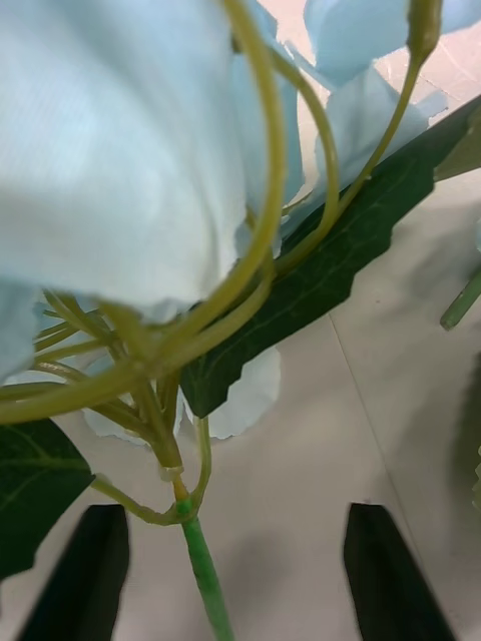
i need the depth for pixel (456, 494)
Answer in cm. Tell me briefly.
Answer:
The camera sees pixel (456, 494) at a depth of 14.1 cm.
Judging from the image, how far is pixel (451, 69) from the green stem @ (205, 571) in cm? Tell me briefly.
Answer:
Taking depth into account, pixel (451, 69) and the green stem @ (205, 571) are 19.1 cm apart.
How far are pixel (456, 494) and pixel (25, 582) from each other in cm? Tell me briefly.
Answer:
The distance from pixel (456, 494) to pixel (25, 582) is 14.8 cm.
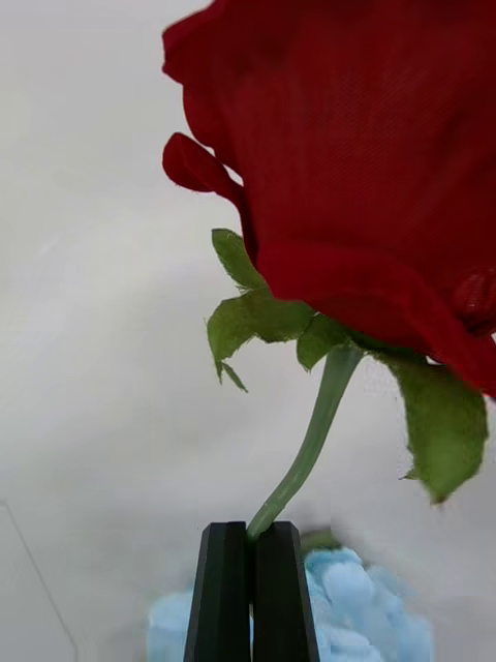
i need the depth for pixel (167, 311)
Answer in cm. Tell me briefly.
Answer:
The camera sees pixel (167, 311) at a depth of 21.8 cm.
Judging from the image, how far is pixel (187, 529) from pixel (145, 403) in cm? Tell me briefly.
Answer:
Taking depth into account, pixel (187, 529) and pixel (145, 403) are 8.2 cm apart.
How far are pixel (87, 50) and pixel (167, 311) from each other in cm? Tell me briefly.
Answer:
The distance from pixel (87, 50) to pixel (167, 311) is 13.3 cm.
